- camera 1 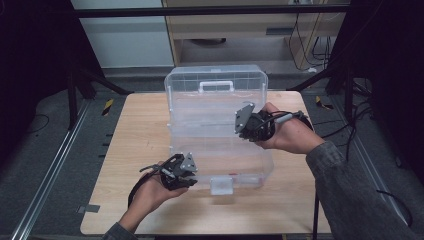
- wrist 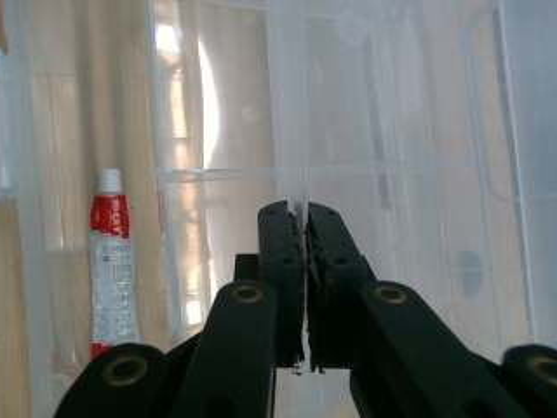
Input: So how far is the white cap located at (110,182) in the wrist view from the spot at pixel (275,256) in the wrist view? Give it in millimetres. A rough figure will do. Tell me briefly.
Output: Somewhere around 191 mm.
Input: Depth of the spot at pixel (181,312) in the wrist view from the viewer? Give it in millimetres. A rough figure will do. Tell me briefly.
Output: 272 mm, roughly.
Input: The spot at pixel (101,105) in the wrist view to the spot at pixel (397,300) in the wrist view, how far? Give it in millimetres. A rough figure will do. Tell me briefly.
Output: Somewhere around 257 mm.
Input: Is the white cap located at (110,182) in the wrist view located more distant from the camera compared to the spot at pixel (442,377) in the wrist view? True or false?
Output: True
